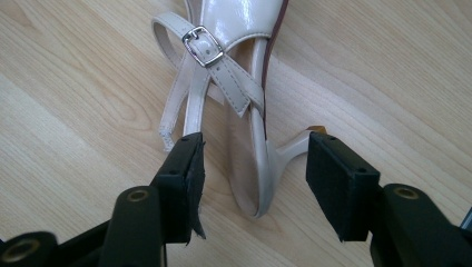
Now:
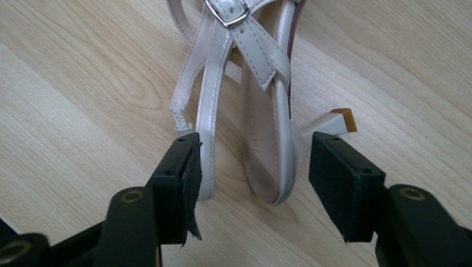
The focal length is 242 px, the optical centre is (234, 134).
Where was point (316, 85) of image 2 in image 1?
[294, 103]
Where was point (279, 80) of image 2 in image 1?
[255, 107]
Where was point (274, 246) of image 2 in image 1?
[259, 255]
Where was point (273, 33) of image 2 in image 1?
[248, 67]
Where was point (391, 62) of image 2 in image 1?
[362, 81]
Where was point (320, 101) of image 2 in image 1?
[298, 119]
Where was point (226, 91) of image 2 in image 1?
[211, 112]
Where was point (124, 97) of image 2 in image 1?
[116, 120]
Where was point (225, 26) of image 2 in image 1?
[203, 65]
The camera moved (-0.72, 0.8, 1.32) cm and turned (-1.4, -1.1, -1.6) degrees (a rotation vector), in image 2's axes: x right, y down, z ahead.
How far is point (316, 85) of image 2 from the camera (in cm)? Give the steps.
Match in image 1: (294, 103)
Lens distortion: small
With the camera's turn undone = (294, 103) rotated by (1.4, 1.1, 1.6) degrees = (300, 99)
Shift in x = 300 - 316 = -16 px
Pixels from centre = 300 - 234 = 66 px
Depth = (focal length * move right - pixels from centre * move ahead) / shift = (242 * (-0.72) - 66 * 1.32) / (-16) = (-174.24 - 87.12) / (-16) = -261.36 / (-16) = 16.3 cm
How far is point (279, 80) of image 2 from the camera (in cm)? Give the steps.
Match in image 1: (255, 107)
Lens distortion: small
With the camera's turn undone = (255, 107) rotated by (1.4, 1.1, 1.6) degrees = (261, 102)
Shift in y = 102 - 80 = 22 px
Pixels from centre = 102 - 134 = -32 px
Depth = (focal length * move down - pixels from centre * move ahead) / shift = (242 * 0.8 - (-32) * 1.32) / 22 = (193.6 - (-42.24)) / 22 = 235.84 / 22 = 10.7 cm
